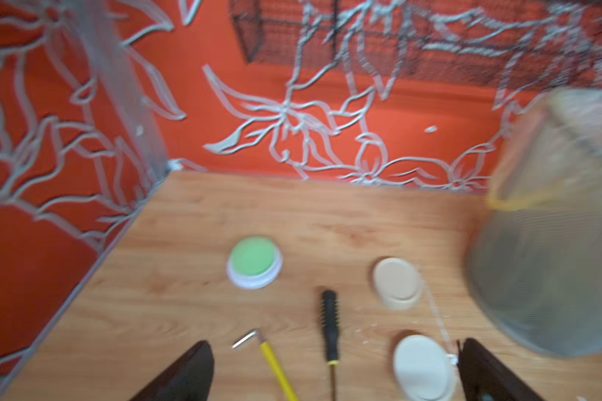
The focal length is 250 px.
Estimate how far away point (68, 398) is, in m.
0.291
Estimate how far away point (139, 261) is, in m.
0.420
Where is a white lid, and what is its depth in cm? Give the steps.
Location: (423, 367)
Opposite edges: (399, 385), (449, 358)
Size in pixels = sqrt((449 - 399)^2 + (385 - 358)^2) = 57 px
True size: about 7.9 cm
Distance from the camera = focal length * true size / size in pixels = 250 * 7.9 / 57 = 34.6 cm
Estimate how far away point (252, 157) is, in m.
0.559
